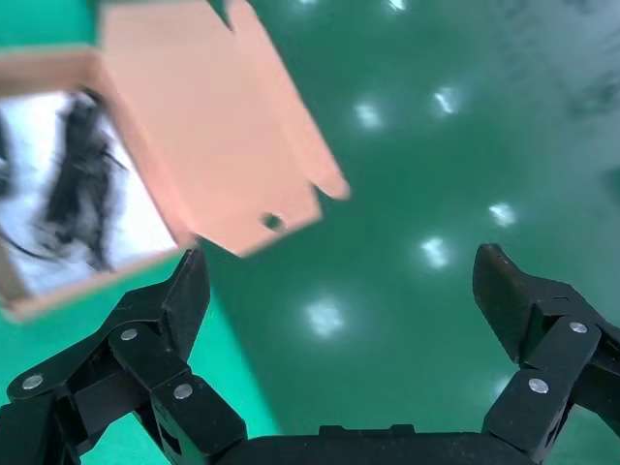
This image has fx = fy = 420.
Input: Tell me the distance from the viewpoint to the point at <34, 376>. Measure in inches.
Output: Somewhere near 3.5 inches.
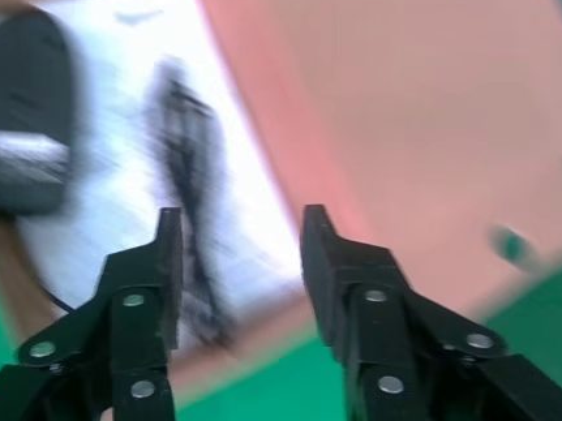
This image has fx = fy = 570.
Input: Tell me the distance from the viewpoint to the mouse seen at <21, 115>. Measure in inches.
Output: Somewhere near 10.7 inches.
